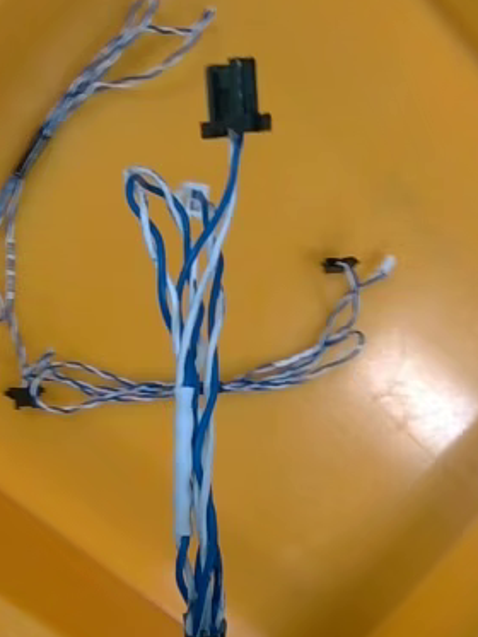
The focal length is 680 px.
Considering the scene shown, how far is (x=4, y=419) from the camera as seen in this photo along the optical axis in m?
0.27

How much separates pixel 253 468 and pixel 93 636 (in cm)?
9.7

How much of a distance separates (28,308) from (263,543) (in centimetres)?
14.6

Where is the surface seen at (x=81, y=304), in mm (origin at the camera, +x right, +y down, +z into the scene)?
(-63, -5, 268)

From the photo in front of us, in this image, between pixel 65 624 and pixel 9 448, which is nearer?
pixel 65 624

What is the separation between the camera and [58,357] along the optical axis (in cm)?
26.8

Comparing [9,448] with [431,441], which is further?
[431,441]

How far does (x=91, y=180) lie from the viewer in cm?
26.3

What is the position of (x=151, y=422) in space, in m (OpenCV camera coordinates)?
(-0.037, 0.044, 0.280)

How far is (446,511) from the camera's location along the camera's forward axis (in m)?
0.32

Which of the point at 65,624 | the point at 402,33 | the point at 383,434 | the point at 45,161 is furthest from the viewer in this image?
the point at 383,434

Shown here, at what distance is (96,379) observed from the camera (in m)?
0.27

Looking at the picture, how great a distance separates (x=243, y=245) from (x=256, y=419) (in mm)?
74

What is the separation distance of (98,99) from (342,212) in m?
0.11

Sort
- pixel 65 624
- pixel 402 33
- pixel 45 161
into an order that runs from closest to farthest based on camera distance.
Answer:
1. pixel 65 624
2. pixel 45 161
3. pixel 402 33

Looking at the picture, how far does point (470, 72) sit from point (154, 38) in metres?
0.13

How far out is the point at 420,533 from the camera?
31.6cm

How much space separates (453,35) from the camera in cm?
28.7

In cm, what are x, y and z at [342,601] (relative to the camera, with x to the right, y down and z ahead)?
(4.9, 13.5, 31.2)

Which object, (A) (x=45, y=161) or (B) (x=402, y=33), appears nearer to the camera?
(A) (x=45, y=161)

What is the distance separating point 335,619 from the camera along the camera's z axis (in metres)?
0.31

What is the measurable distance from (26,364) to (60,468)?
0.152 ft

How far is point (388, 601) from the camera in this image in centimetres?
31.7
